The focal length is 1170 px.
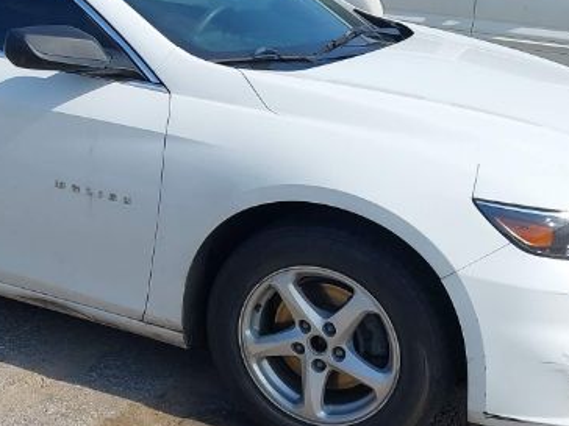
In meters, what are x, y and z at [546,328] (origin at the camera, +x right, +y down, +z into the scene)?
(0.71, 0.31, 3.33)

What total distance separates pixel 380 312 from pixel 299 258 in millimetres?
282

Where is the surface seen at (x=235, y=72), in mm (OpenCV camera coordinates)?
(-157, -448, 3732)

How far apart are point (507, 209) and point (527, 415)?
0.58 meters

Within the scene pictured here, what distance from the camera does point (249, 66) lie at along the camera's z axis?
385cm

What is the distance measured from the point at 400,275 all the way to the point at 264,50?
40.9 inches

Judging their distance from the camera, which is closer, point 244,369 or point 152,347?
point 244,369

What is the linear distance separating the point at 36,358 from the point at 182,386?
55 centimetres

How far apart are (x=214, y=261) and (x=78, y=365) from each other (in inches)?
30.5

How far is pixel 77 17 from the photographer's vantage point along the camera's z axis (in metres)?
3.90

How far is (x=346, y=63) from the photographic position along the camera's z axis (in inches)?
160

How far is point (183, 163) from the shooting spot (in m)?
3.65

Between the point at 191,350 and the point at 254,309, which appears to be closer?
the point at 254,309

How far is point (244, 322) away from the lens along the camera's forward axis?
3664 mm

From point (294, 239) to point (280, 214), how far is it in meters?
0.14

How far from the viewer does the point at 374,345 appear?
359cm

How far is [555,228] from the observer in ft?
11.0

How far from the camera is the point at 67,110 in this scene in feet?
12.5

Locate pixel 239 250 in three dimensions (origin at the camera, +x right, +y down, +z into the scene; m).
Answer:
(-0.14, 0.12, 3.63)

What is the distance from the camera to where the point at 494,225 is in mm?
3350
